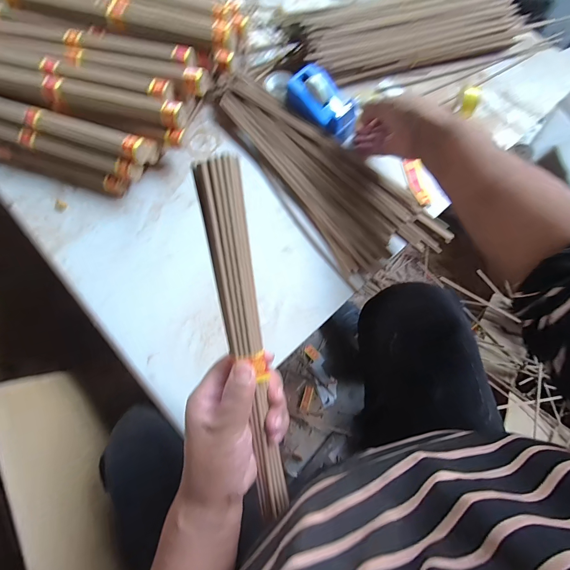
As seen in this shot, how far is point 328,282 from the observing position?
398 mm

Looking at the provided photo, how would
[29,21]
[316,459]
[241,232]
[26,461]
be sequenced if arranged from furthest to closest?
[316,459], [29,21], [26,461], [241,232]

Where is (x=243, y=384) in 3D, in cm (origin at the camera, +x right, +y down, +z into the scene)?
(-2.9, 7.1, 22.3)

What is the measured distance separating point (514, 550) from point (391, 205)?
34.9 centimetres

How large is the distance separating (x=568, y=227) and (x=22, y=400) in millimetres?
615

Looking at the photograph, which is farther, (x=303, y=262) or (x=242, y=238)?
(x=303, y=262)

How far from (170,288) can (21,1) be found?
426 mm

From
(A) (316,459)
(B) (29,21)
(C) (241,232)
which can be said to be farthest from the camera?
(A) (316,459)

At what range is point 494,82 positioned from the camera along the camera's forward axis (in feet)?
1.582

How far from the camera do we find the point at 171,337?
38.2 cm

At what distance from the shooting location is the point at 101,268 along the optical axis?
0.396m

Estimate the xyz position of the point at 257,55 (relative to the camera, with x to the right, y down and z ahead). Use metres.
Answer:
(-0.044, -0.368, 0.499)

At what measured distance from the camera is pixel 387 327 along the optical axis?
15.14 inches

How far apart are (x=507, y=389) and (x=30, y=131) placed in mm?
831

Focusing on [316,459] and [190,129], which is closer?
[190,129]

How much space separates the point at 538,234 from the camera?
255 mm

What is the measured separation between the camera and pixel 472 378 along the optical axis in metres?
0.357

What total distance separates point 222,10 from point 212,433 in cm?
53.1

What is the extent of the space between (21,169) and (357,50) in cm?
51.0

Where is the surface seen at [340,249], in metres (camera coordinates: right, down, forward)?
(0.072, -0.046, 0.403)

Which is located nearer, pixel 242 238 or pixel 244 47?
pixel 242 238

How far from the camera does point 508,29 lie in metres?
0.476

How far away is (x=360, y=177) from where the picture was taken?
41.7 cm
